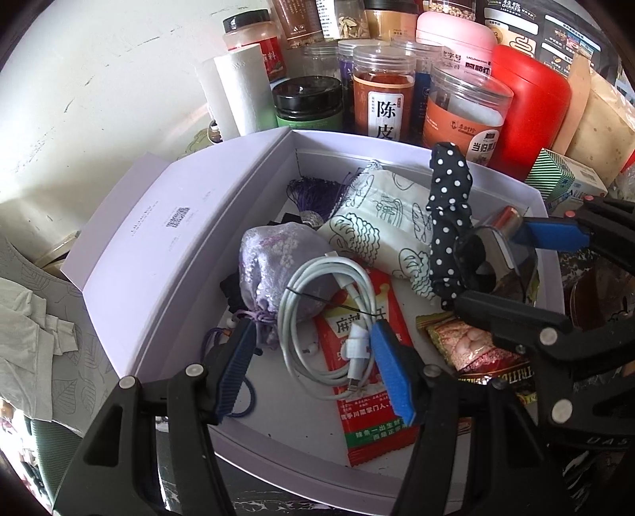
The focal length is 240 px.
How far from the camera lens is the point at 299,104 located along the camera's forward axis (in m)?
0.199

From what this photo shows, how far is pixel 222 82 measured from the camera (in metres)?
0.189

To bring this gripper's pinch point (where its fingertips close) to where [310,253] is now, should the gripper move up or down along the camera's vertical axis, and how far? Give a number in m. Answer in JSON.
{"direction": "up", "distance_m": 0.036}

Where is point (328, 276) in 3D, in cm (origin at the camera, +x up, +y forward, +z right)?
(-1.1, 13.5, 0.8)

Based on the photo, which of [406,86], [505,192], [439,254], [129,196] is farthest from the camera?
[129,196]

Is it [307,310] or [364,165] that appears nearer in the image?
[307,310]

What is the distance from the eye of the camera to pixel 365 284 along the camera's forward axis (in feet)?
0.422

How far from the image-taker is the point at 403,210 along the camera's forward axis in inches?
5.62

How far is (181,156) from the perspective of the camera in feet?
1.198

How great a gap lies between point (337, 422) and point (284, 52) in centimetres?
38.7

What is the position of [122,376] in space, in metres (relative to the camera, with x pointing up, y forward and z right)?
(-0.068, 0.092, -0.107)

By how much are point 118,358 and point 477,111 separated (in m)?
0.324

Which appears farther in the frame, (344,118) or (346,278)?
(344,118)

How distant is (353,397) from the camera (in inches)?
4.77

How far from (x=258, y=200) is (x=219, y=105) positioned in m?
0.135

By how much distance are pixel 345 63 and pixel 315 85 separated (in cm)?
5.0

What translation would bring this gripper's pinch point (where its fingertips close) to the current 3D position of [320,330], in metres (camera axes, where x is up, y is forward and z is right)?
(-0.012, 0.018, 0.004)

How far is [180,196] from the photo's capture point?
7.28 inches

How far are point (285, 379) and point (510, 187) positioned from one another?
0.725ft

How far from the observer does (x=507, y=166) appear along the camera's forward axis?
20.3 cm

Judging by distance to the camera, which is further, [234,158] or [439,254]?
[234,158]

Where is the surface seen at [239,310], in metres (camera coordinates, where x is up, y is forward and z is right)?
(-0.032, 0.137, -0.044)

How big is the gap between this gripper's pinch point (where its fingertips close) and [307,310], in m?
0.006

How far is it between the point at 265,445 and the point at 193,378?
0.077 meters

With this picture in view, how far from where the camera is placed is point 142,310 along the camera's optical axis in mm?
116

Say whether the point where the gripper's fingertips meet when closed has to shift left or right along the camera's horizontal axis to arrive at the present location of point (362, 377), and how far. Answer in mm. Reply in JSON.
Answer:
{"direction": "right", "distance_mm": 26}

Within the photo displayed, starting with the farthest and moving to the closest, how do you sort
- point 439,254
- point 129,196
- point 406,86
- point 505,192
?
point 129,196 → point 406,86 → point 505,192 → point 439,254
